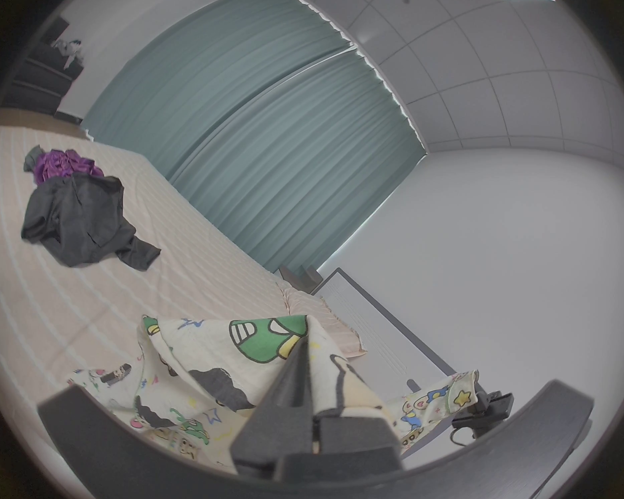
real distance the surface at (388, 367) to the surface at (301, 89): 2.33 metres
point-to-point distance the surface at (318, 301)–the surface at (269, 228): 0.86 metres
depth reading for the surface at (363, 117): 1.59 metres
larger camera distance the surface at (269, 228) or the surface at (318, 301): the surface at (269, 228)
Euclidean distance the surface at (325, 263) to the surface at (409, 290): 1.07 metres
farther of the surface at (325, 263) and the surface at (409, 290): the surface at (325, 263)
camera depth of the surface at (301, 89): 1.32 metres
